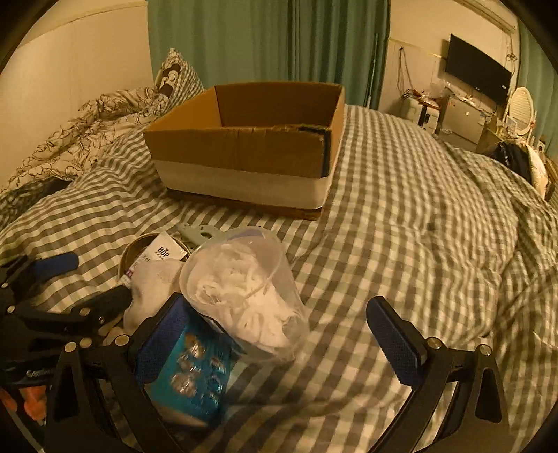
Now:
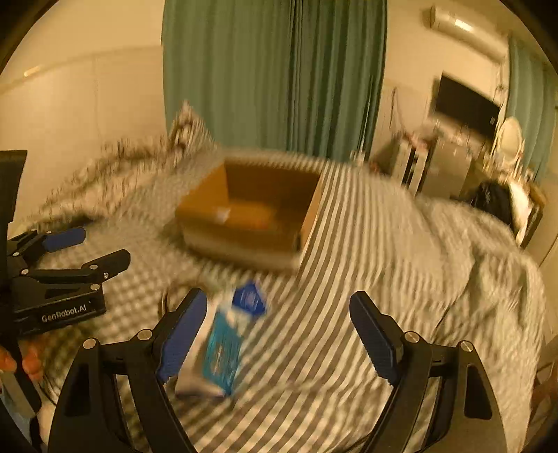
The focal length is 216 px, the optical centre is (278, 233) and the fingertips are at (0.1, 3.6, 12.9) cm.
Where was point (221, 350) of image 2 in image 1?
[196, 352]
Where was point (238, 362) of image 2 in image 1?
[232, 360]
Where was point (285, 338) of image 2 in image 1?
[311, 319]
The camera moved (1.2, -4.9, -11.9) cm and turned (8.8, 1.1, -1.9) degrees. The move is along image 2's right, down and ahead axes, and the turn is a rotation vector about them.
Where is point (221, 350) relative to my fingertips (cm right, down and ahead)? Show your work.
Same point in image 1: (196, 352)
Lens distortion: too large to triangulate
Depth by eye ≈ 21.7 cm
Right of the camera ≈ -6.6 cm
Down from the camera ≈ 13.5 cm
From the fingertips = (right, down, depth) − fingertips = (-6.6, 13.5, 21.7) − (0.1, 3.6, 12.9) = (-6.7, 9.9, 8.8) cm
Is that point where the fingertips would close? no
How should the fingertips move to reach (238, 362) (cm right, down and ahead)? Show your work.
Same point in image 1: (232, 360)
Lens distortion: too large to triangulate
Depth by eye ≈ 23.8 cm
Right of the camera ≈ -5.2 cm
Down from the camera ≈ 16.4 cm
From the fingertips = (right, down, depth) − fingertips = (-5.2, 16.4, 23.8) − (0.1, 3.6, 12.9) = (-5.3, 12.8, 10.9) cm
Is that point where the fingertips would close? no
